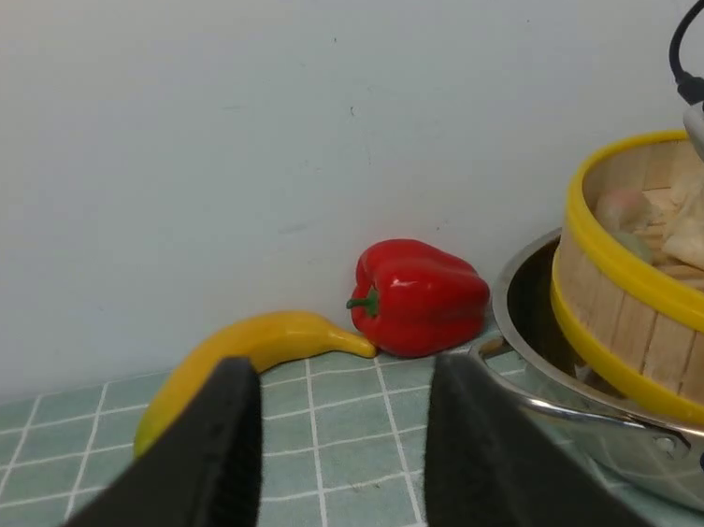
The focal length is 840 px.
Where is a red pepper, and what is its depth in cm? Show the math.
Position in the image: (420, 296)
Edge pixels: (404, 356), (432, 247)
Apparent span = sqrt((432 - 404)^2 + (356 - 247)^2) = 113 px
Actual span: about 7.9 cm
Depth = focal length * actual span / apparent span = 840 * 7.9 / 113 = 58.7 cm
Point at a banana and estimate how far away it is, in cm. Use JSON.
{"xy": [274, 338], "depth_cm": 61.5}
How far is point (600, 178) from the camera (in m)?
0.496
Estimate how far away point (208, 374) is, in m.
0.567
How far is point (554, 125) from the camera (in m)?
0.603
